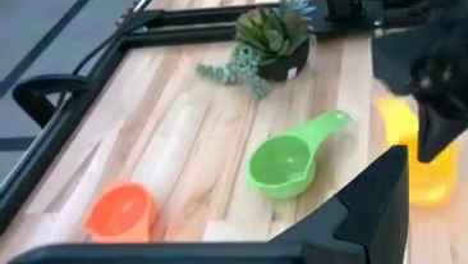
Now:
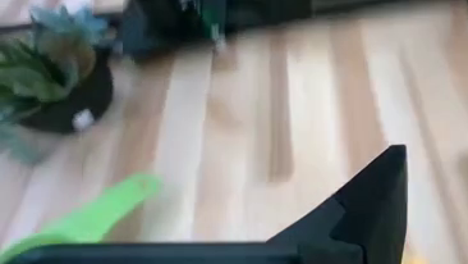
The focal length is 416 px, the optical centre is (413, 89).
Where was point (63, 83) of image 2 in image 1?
[291, 45]
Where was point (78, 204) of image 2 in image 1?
[290, 127]
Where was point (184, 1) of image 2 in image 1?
[355, 0]
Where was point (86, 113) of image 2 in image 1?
[294, 68]
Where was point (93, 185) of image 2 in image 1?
[298, 117]
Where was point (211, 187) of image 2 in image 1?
[378, 129]
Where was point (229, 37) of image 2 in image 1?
[385, 30]
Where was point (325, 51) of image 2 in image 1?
hidden
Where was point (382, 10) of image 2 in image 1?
out of view
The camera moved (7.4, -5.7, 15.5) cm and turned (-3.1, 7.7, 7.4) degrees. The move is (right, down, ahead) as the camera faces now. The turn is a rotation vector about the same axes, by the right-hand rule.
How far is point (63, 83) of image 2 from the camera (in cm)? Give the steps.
Match in image 1: (291, 45)
Lens distortion: too large to triangulate
Depth by eye ≈ 37.8 cm
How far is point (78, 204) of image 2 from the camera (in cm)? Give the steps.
Match in image 1: (290, 127)
Lens distortion: too large to triangulate
Depth by eye ≈ 37.2 cm
